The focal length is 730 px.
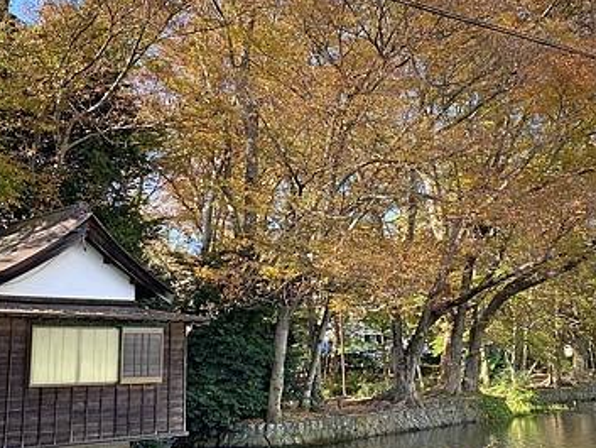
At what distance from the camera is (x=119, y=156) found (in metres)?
17.0

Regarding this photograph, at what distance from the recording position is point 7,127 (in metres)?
14.1

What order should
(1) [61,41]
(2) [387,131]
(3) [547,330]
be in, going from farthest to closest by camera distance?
(3) [547,330], (2) [387,131], (1) [61,41]

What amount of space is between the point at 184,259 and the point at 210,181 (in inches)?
86.2

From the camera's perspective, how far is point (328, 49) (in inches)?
626

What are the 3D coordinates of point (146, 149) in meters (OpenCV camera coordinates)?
(-3.66, -1.80, 17.45)

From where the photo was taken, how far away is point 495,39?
15.7 m

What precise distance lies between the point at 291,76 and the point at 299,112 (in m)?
0.80

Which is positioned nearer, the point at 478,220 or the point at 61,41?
the point at 61,41

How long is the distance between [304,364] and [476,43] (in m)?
11.0

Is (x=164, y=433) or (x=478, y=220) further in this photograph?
(x=478, y=220)

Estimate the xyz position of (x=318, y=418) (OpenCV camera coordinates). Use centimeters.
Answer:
(51, 486, 1866)

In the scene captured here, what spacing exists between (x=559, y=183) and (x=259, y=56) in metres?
8.33

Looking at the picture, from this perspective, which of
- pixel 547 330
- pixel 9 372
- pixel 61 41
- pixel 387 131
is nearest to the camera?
pixel 9 372

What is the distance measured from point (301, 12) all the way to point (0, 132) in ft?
22.2

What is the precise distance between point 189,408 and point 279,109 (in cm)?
714

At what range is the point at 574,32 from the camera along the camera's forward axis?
17.7 m

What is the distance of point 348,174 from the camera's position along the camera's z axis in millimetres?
16622

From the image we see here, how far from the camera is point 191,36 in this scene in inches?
675

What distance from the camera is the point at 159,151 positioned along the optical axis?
18530mm

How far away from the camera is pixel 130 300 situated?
1195cm

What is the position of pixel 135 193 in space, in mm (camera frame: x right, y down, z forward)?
(-4098, -778, 18381)
